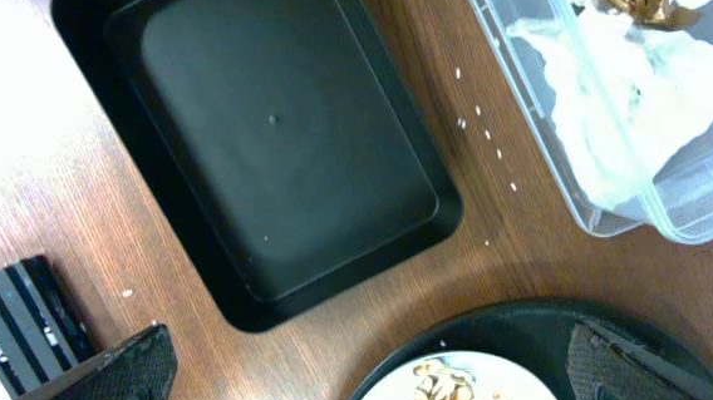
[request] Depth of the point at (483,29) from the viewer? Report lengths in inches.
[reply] 12.2 in
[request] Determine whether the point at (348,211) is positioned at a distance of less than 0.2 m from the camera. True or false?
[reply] False
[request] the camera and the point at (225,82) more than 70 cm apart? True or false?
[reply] False
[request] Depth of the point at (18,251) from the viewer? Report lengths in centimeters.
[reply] 32.8 cm
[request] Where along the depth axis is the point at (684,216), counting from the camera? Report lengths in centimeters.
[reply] 27.6 cm
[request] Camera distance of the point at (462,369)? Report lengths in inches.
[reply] 12.6 in
